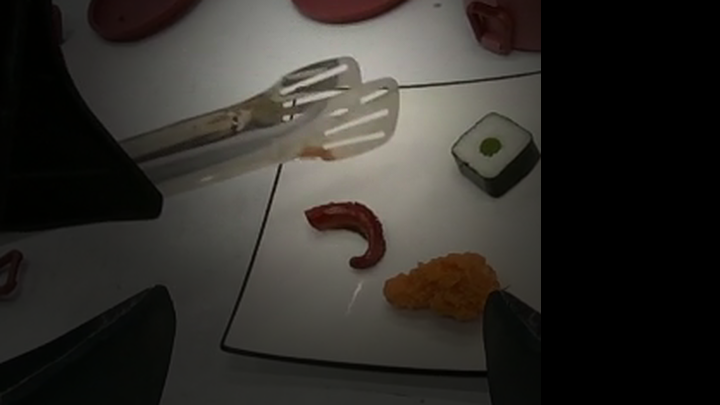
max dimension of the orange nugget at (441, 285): 2.7 inches
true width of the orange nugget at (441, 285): 1.3 inches
